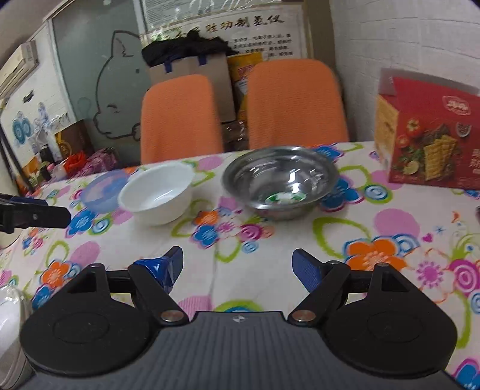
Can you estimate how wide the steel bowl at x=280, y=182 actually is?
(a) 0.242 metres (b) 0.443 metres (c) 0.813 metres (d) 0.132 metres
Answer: d
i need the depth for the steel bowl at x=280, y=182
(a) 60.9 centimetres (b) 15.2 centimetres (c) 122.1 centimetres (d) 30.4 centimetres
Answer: d
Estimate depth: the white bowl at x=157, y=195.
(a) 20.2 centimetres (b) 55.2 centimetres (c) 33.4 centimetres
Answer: c
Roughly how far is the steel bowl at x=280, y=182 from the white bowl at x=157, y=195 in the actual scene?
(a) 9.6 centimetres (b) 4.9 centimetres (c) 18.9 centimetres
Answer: c
